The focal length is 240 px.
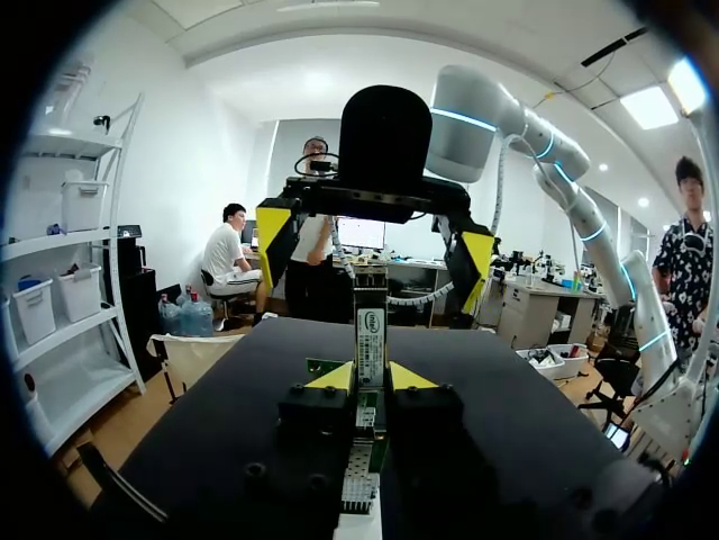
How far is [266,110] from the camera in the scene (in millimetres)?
2356

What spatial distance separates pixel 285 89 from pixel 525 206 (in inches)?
133.41

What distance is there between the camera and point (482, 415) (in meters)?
0.300

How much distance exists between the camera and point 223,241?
6.054 ft

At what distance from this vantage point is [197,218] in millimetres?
2017

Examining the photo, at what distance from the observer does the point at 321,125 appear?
2720 millimetres

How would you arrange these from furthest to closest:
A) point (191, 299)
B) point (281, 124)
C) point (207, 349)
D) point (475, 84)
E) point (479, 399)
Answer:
point (281, 124) → point (191, 299) → point (207, 349) → point (479, 399) → point (475, 84)

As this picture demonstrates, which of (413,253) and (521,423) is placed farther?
(413,253)

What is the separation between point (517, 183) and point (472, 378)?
128.34 inches

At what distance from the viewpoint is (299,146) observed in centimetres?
278.2

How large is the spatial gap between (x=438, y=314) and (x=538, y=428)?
275.0cm

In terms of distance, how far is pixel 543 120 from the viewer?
0.786ft

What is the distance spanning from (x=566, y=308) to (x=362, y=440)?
2.639m

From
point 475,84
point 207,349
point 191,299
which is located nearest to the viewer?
point 475,84

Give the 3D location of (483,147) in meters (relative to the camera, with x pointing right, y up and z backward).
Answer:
(0.152, 0.171, -0.259)

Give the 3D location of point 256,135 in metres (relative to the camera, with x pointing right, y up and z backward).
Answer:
(-1.675, 2.056, -2.749)

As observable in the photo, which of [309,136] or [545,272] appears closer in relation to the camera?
[545,272]

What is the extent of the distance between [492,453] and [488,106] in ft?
1.485

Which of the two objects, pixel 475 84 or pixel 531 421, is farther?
pixel 531 421

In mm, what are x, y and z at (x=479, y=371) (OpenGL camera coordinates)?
(231, -205, -435)

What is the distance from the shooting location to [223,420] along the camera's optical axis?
234mm

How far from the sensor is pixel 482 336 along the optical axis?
0.614 metres

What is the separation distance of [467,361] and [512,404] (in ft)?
0.547
